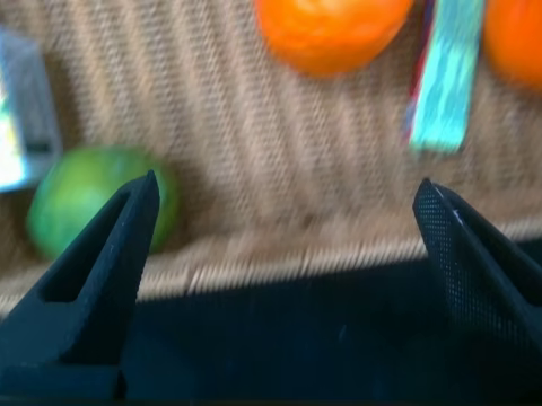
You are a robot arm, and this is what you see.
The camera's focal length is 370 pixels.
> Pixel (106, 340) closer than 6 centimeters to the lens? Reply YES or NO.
NO
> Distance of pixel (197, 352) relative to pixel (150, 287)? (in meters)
Around 0.102 meters
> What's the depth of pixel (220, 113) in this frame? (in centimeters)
Around 22.2 centimeters
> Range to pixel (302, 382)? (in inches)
Around 9.9 inches
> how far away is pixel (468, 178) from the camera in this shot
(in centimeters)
Around 22.7 centimeters
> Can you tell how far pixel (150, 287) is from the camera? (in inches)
Around 6.7 inches
